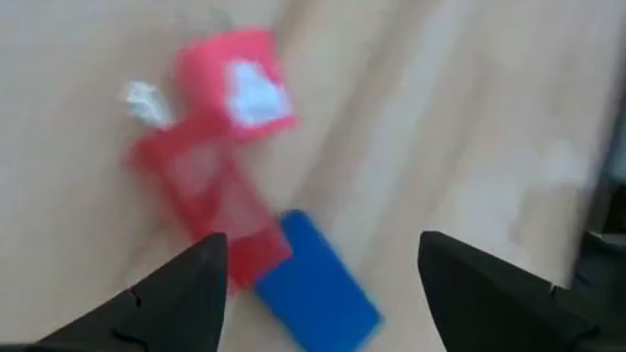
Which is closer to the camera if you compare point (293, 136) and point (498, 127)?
Point (293, 136)
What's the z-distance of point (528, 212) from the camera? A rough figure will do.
29 cm
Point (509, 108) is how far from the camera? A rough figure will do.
29 cm
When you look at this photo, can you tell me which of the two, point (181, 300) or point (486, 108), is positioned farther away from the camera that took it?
Point (486, 108)
